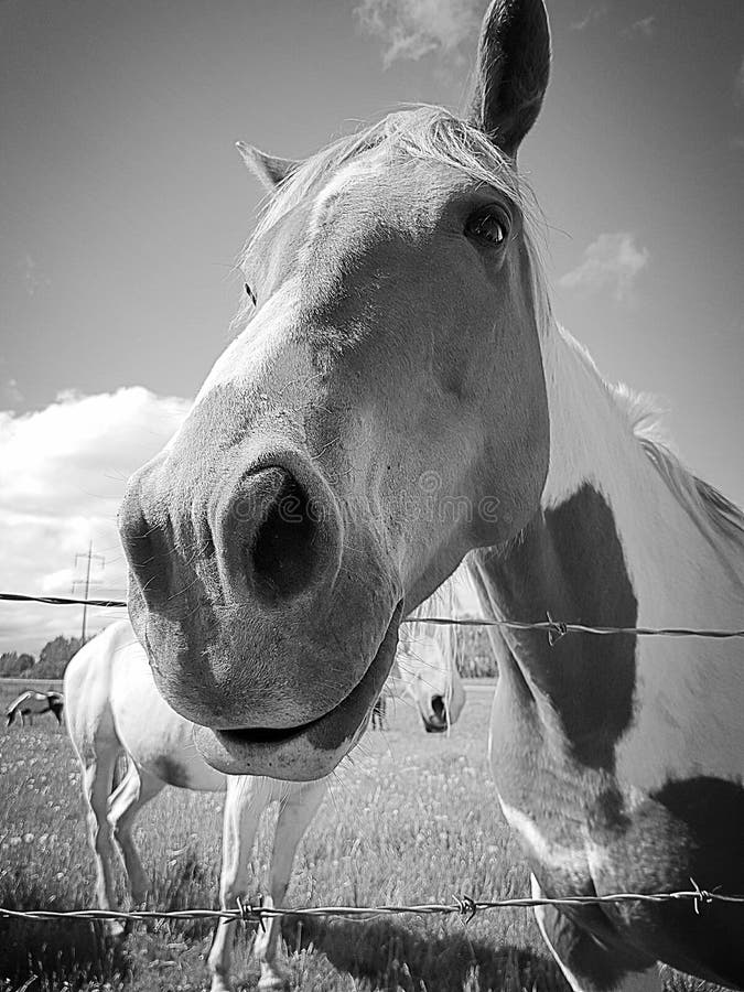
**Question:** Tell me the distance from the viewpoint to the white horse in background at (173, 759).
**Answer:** It's roughly 11.0 feet from the lens.

